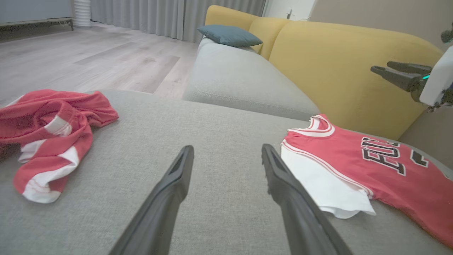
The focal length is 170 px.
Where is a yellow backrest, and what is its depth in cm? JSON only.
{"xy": [324, 54], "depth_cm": 81.0}
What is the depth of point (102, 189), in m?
0.190
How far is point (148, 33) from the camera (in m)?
3.090
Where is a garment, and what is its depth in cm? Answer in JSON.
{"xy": [47, 119], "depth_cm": 20.8}
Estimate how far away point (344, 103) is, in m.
0.651
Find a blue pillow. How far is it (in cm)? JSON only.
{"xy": [230, 35], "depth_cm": 151.4}
